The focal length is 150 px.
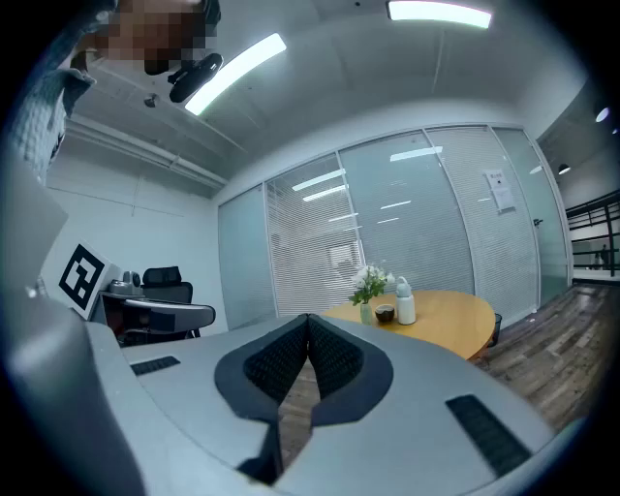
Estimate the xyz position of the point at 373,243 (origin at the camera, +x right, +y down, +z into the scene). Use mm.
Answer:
(600, -15, 1339)

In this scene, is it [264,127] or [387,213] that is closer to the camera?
[387,213]

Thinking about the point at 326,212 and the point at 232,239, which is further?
the point at 232,239

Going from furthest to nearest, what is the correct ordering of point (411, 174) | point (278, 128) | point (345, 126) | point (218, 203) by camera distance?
point (218, 203) → point (278, 128) → point (345, 126) → point (411, 174)

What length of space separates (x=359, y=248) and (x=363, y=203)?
17.91 inches

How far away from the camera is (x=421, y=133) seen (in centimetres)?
116.7

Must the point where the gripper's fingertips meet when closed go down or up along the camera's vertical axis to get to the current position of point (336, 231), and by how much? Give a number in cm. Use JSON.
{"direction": "up", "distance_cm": 20.1}

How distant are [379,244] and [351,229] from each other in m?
0.315

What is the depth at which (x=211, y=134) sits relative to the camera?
78.11 inches

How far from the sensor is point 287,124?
1.903 metres

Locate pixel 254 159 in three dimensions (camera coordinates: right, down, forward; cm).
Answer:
(-92.5, -140.2, 209.4)

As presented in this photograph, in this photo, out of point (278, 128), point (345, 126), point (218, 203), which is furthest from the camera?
point (218, 203)

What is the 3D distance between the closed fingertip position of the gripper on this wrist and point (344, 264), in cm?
138.0

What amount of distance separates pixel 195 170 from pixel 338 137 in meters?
2.109

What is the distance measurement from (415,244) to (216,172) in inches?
138.93

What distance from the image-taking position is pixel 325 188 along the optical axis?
1.583 meters

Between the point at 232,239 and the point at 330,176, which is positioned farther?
the point at 232,239

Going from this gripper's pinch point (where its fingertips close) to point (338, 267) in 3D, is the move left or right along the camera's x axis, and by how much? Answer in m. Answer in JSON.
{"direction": "right", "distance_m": 0.286}

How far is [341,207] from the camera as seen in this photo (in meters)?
1.492

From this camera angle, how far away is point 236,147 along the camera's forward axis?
234.1cm

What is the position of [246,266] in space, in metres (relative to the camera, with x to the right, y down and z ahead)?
(-0.906, 0.305, 1.940)

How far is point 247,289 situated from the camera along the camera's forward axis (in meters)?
1.905

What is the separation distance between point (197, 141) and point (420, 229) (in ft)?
12.564

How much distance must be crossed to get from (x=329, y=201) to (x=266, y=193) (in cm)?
92.6

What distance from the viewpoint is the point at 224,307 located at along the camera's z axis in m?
2.099

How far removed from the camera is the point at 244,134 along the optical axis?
2.202m

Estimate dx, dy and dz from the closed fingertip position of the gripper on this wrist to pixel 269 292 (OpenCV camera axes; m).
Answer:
(-0.512, 0.537, 1.646)
